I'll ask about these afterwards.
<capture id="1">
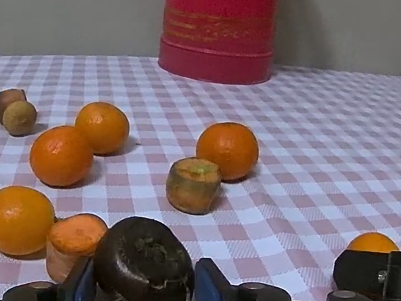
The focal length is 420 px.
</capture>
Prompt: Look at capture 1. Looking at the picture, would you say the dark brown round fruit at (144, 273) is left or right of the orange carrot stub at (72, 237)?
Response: Right.

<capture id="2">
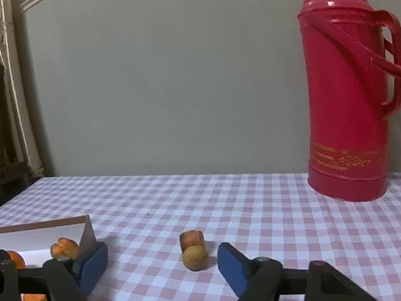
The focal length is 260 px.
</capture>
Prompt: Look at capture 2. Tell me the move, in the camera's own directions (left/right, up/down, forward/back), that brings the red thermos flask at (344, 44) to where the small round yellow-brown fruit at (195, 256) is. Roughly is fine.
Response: 19 centimetres left, then 25 centimetres down, then 3 centimetres forward.

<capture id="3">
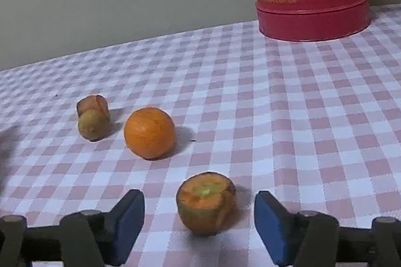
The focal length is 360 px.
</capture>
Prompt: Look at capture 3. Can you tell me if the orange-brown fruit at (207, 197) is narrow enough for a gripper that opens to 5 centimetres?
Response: Yes.

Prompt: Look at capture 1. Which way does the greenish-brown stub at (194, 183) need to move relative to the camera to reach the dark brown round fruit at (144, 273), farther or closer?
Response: Closer.

